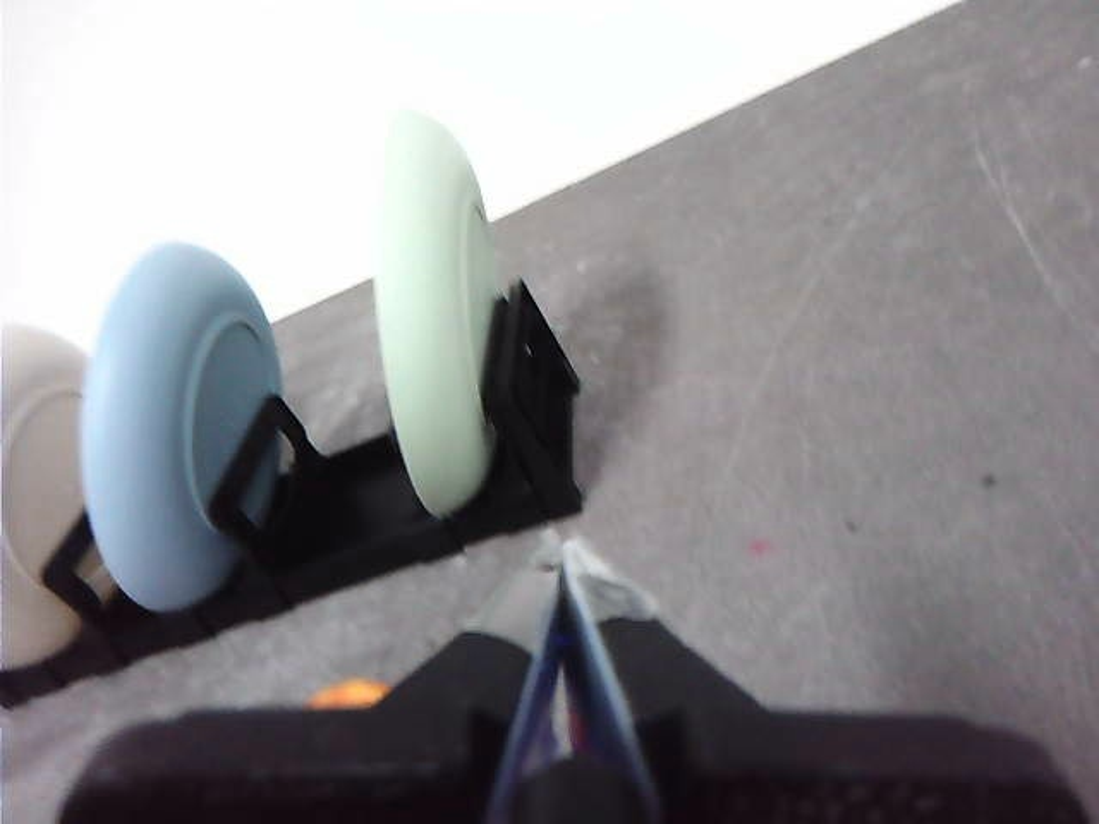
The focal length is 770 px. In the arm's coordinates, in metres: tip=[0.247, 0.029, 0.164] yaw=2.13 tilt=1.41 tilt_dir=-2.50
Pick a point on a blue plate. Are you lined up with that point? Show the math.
Blue plate: at (184, 361)
Going straight down, the gripper lands: below the picture
Error right in the picture ≈ -0.199 m
Error up in the picture ≈ 0.226 m
Picture right, in the arm's axes = (cos(yaw), sin(yaw)) = (cos(2.13), sin(2.13)) = (-0.531, 0.848)
Picture up, in the arm's axes = (-sin(yaw), cos(yaw)) = (-0.848, -0.531)
Move = error right * picture right + error up * picture up = -0.199 * (-0.531, 0.848) + 0.226 * (-0.848, -0.531) = (-0.086, -0.289) m
New position = tip + move = (0.247, 0.029) + (-0.086, -0.289) = (0.161, -0.260) m
Length of the move = sqrt((-0.086)^2 + (-0.289)^2) = 0.302 m
Lined up (within 0.02 m)? 0.302 >= 0.02, so no
